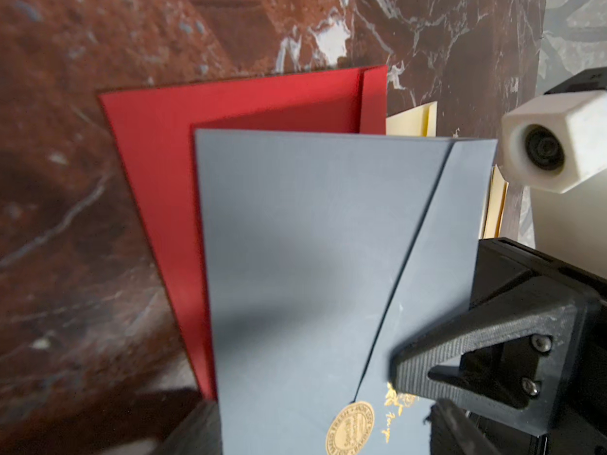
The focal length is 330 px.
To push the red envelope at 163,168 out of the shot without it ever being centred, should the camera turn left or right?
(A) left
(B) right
(B)

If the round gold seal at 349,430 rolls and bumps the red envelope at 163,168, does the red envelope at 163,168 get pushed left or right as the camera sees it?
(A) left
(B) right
(A)

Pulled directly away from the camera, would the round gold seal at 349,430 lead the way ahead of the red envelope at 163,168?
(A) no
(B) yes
(B)

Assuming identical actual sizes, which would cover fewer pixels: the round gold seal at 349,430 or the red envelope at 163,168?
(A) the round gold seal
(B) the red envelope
(A)

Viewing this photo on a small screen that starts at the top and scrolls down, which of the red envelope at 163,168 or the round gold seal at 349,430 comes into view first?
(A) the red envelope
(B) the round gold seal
(A)

